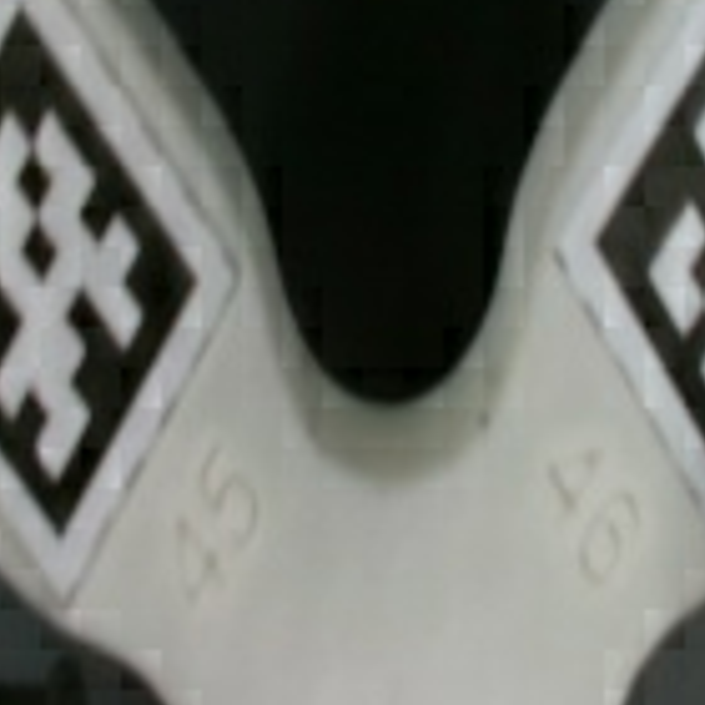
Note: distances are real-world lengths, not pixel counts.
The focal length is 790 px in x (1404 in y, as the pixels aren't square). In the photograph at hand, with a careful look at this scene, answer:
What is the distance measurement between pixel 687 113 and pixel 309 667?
4.5 centimetres

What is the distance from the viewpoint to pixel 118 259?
0.234ft

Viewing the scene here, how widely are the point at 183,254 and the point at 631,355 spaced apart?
41mm

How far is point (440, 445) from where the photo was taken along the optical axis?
7.6 centimetres

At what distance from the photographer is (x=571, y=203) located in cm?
6.9

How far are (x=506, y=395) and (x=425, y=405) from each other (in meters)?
0.013

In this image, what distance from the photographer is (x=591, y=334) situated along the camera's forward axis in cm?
7.1

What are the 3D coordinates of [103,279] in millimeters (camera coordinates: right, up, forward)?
(-22, 4, 72)

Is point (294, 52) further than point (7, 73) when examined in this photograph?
Yes

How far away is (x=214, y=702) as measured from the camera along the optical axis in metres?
0.078

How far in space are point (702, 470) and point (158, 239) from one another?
0.051 metres

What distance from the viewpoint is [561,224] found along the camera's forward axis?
0.227 feet

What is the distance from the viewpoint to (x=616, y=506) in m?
0.074

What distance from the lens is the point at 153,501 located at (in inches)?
2.95

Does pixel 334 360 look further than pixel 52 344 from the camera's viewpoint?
Yes

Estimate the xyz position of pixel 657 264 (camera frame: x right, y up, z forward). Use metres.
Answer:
(0.027, 0.004, 0.070)

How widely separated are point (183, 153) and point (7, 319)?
1.8 cm

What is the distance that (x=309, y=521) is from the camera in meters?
0.075

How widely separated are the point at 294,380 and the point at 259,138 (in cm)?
3.5

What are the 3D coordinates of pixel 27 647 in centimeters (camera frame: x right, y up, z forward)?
(-4.8, -2.5, 12.0)
